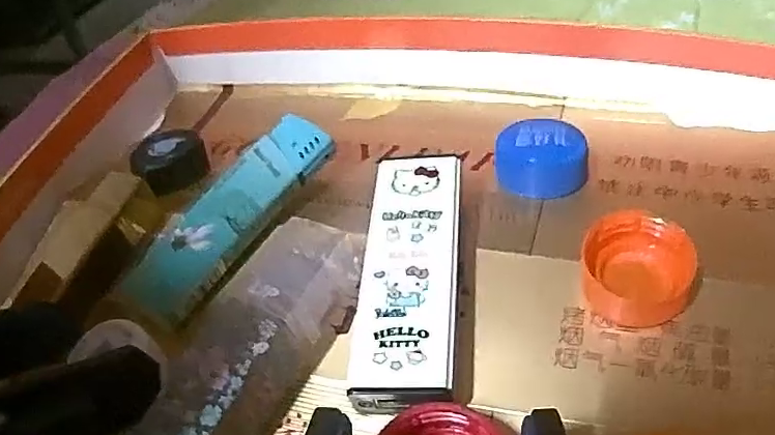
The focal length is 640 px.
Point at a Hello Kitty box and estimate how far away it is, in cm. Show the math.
Position in the image: (413, 266)
Endpoints: (362, 281), (458, 285)
Size in pixels = √((458 − 362)² + (285 − 281)²) = 96 px
Physical size ≈ 2.5 cm
Distance = focal length × physical size ÷ size in pixels = 640 × 2.5 ÷ 96 = 16.7 cm
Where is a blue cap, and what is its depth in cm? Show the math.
Position in the image: (541, 157)
Endpoints: (492, 158), (589, 158)
Size in pixels = 589 − 492 = 97 px
Physical size ≈ 3.0 cm
Distance = focal length × physical size ÷ size in pixels = 640 × 3.0 ÷ 97 = 19.8 cm
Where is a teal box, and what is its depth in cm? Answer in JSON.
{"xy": [225, 225], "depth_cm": 18.3}
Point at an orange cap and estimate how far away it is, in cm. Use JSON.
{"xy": [638, 270], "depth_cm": 16.1}
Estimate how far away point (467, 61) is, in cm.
23.3
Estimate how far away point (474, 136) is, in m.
0.223
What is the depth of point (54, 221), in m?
0.215
